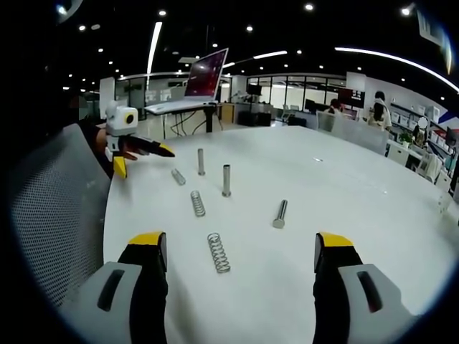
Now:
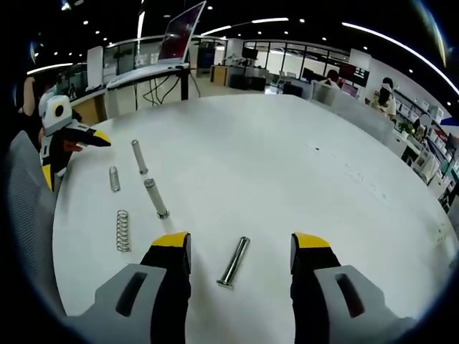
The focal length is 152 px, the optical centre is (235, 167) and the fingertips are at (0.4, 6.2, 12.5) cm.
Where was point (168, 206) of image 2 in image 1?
[228, 190]
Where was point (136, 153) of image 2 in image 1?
[199, 158]
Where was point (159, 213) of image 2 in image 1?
[224, 193]
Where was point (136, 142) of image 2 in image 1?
[201, 150]
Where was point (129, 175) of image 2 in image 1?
[189, 176]
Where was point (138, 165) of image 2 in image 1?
[199, 168]
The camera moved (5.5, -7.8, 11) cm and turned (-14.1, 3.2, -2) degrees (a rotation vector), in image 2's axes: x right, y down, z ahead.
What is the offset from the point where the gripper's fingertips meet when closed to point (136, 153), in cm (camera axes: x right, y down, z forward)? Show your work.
Match in image 1: (199, 158)
Lens distortion: too large to triangulate
Depth by eye: about 19.0 cm
Right of the camera: about -14.7 cm
Down from the camera: about -2.1 cm
Offset = (right, down, depth) - fingertips = (-14.7, -2.1, 19.0) - (0.4, 6.2, 12.5) = (-15.1, -8.3, 6.5) cm
Would closing now pinch that exact spot? no
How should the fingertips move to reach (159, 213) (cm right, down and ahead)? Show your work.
Match in image 1: (224, 193)
Lens distortion: too large to triangulate
Depth by eye: about 15.8 cm
Right of the camera: about -9.0 cm
Down from the camera: about 5.5 cm
Offset = (right, down, depth) - fingertips = (-9.0, 5.5, 15.8) - (0.4, 6.2, 12.5) = (-9.4, -0.7, 3.3) cm
Would closing now pinch that exact spot? no
